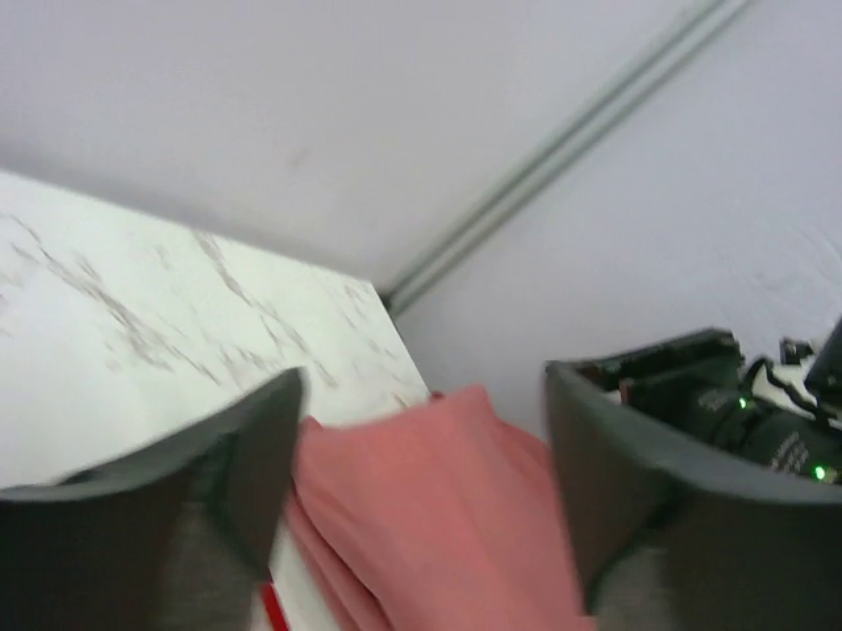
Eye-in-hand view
<question>What's the z-distance of the cloth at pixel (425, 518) from the camera?</question>
<answer>About 9.7 inches from the camera.</answer>
<question>gripper axis vs the cloth: inside 2 inches? Answer yes or no.</question>
<answer>No.</answer>
